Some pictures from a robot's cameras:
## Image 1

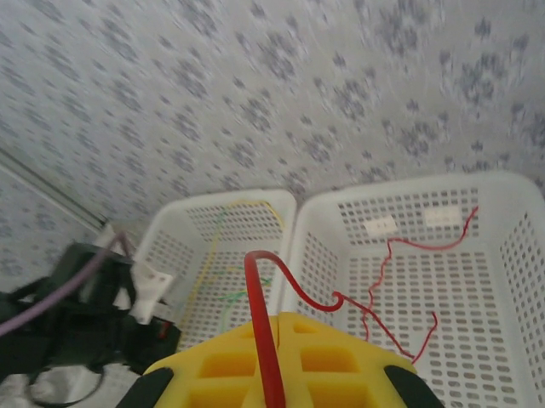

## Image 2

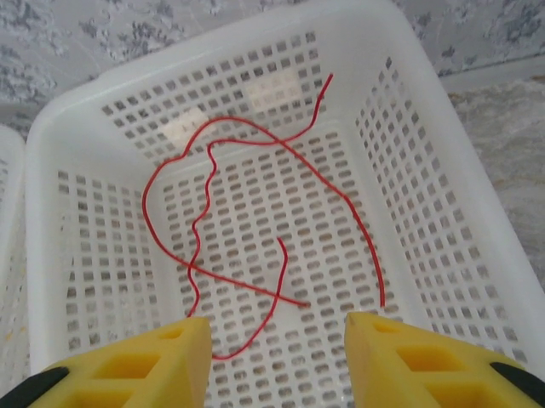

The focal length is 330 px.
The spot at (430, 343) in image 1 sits 37.8 cm from the camera.
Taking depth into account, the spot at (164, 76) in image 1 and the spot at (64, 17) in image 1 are 12.0 cm apart.
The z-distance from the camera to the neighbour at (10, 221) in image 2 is 21.4 cm.
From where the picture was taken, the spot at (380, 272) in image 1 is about 45.1 cm away.
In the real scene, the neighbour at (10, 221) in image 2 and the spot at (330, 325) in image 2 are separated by 23.4 cm, point to point.
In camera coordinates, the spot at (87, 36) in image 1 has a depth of 37.6 cm.
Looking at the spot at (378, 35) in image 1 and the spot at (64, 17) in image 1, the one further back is the spot at (64, 17) in image 1.
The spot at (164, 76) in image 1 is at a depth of 39.3 cm.
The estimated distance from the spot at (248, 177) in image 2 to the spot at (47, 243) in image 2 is 15.8 cm.
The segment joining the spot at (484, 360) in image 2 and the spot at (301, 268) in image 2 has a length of 20.8 cm.
